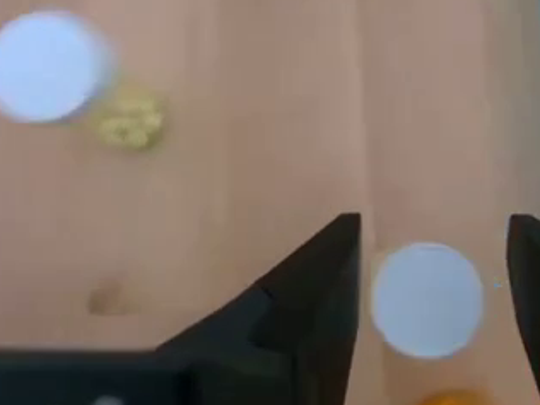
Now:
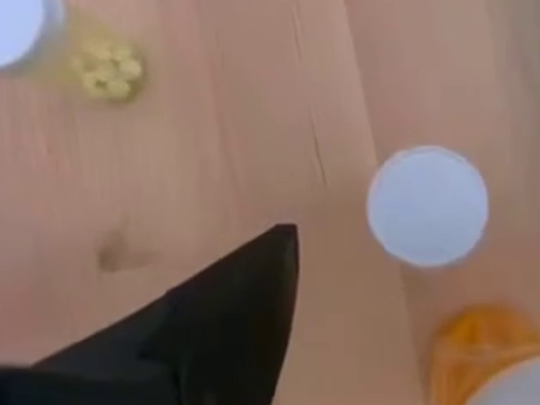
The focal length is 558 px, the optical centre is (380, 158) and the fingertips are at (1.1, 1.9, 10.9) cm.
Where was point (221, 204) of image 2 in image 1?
[219, 261]
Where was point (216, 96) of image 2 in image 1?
[228, 157]
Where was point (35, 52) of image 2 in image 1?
[82, 109]
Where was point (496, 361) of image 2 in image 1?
out of view
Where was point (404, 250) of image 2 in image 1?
[400, 342]
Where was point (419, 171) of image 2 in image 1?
[423, 268]
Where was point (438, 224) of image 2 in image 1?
[436, 319]
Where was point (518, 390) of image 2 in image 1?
out of view
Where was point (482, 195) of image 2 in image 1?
[478, 292]
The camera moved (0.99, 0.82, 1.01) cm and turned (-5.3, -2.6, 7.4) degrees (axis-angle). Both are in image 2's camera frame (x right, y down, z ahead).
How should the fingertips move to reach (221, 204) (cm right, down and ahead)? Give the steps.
Match in image 1: (219, 261)
Lens distortion: small
Corrected for the turn = (219, 261) rotated by (5.3, 2.6, -7.4) degrees = (259, 225)
Disparity in x = 259 − 221 = 38 px
Pixels from centre = 259 − 380 = -121 px
Depth = (focal length × move right − pixels from centre × move ahead) / disparity = (558 × 0.99 − (-121) × 1.01) / 38 = (552.42 − (-122.21)) / 38 = 674.63 / 38 = 17.8 cm
Right of the camera = (x − centre x) × depth / focal length = (221 − 380) × 17.8 / 558 = -5.1 cm
Down from the camera = (y − centre y) × depth / focal length = (204 − 158) × 17.8 / 558 = 1.5 cm
From the fingertips = (right, down, depth) − fingertips = (-5.1, 1.5, 17.8) − (1.1, 1.9, 10.9) = (-6.2, -0.4, 6.9) cm
Would closing now pinch that exact spot? no
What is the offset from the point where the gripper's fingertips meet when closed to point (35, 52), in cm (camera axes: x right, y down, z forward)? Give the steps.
Match in image 1: (82, 109)
Lens distortion: small
Corrected for the turn = (82, 109) rotated by (5.3, 2.6, -7.4) degrees = (104, 95)
Disparity in x = 104 − 35 = 69 px
Pixels from centre = 104 − 380 = -276 px
Depth = (focal length × move right − pixels from centre × move ahead) / disparity = (558 × 0.99 − (-276) × 1.01) / 69 = (552.42 − (-278.76)) / 69 = 831.18 / 69 = 12.0 cm
Right of the camera = (x − centre x) × depth / focal length = (35 − 380) × 12.0 / 558 = -7.4 cm
Down from the camera = (y − centre y) × depth / focal length = (52 − 158) × 12.0 / 558 = -2.3 cm
From the fingertips = (right, down, depth) − fingertips = (-7.4, -2.3, 12.0) − (1.1, 1.9, 10.9) = (-8.5, -4.2, 1.1) cm
Would closing now pinch that exact spot? no
